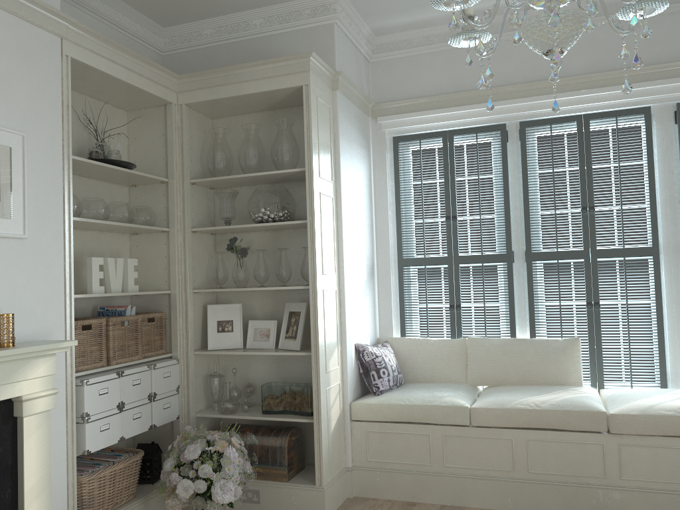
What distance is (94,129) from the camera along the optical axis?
360 cm

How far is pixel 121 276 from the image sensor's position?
11.6ft

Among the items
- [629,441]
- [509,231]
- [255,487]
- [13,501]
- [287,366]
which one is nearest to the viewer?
[13,501]

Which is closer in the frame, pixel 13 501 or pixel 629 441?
pixel 13 501

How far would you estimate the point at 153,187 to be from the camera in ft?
12.9

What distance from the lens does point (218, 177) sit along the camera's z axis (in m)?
3.87

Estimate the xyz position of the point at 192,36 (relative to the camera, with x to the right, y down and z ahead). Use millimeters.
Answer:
(-1086, -1611, 4348)

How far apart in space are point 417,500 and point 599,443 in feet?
3.82

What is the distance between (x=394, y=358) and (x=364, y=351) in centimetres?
30

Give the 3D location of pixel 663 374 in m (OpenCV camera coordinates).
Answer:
(2.17, 0.80, 3.95)

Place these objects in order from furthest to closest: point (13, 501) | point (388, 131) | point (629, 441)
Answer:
point (388, 131)
point (629, 441)
point (13, 501)

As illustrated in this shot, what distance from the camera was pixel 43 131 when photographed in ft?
9.44

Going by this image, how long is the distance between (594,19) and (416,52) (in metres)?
1.28

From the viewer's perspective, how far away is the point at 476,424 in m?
3.62

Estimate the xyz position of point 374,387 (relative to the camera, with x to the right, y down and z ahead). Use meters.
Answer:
(0.24, 0.90, 4.00)

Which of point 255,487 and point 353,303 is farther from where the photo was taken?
point 353,303

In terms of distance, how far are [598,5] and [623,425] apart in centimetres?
285

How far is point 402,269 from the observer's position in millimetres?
4582

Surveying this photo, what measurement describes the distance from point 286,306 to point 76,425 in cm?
143

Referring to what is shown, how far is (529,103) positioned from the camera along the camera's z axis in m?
4.31

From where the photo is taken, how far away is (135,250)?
13.1 feet

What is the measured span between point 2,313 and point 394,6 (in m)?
3.16

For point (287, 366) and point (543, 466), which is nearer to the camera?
point (543, 466)
